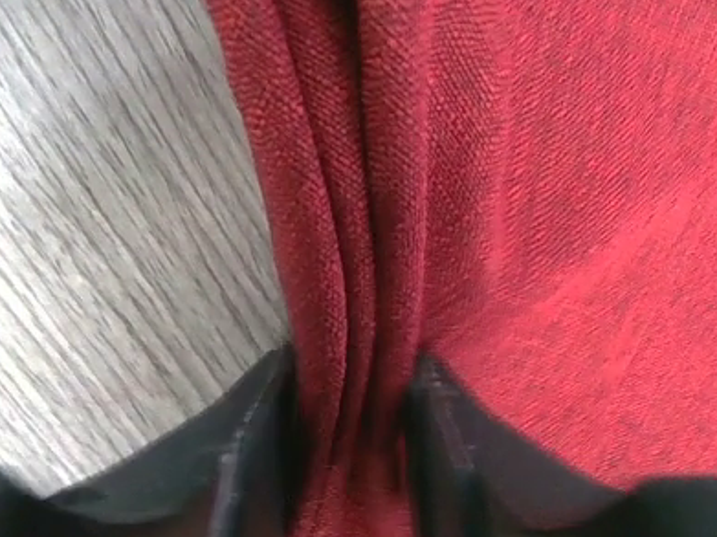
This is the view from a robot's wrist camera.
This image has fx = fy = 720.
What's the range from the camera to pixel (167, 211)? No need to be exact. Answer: 0.14m.
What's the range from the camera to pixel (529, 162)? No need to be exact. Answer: 0.15m.
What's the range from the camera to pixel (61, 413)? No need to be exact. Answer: 0.14m.
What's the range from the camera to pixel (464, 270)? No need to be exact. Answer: 0.15m.
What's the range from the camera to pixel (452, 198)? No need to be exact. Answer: 0.14m.
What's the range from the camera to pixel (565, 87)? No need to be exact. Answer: 0.15m.
